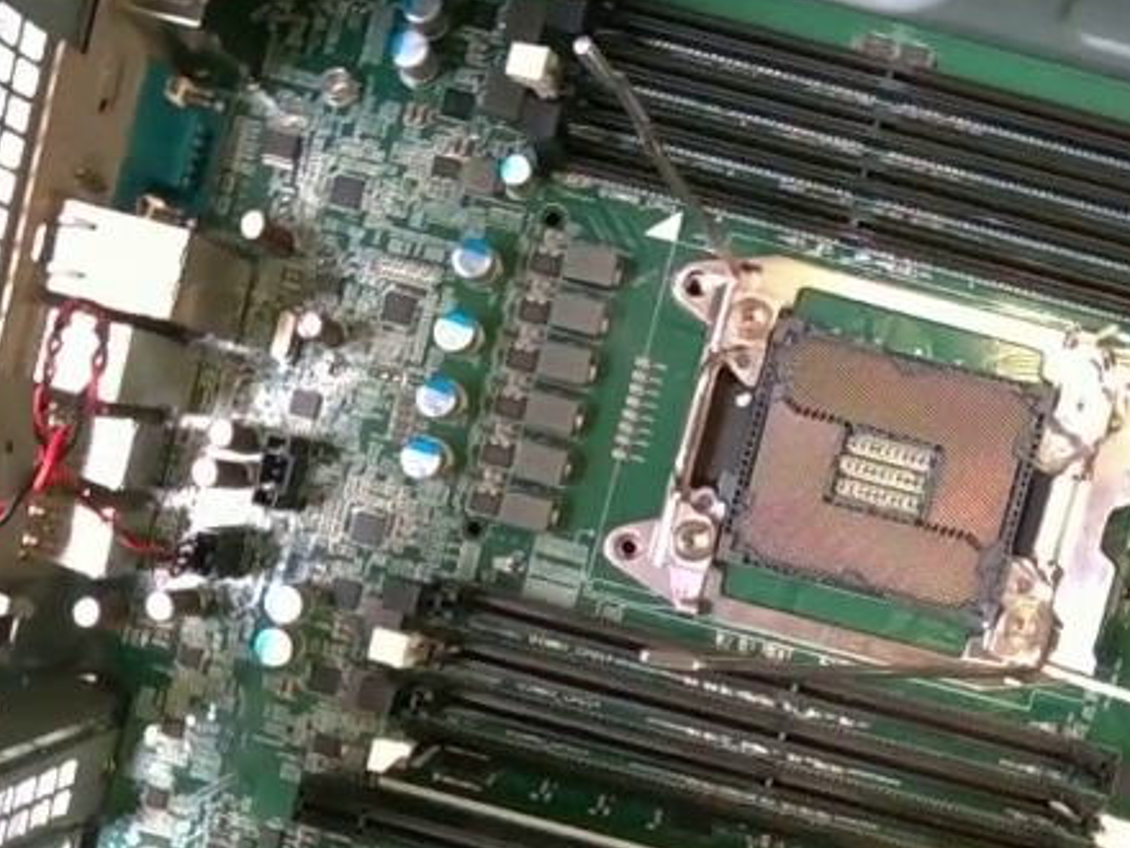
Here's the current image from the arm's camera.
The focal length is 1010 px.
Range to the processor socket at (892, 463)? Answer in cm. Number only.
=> 21.1
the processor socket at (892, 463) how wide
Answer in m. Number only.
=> 0.058
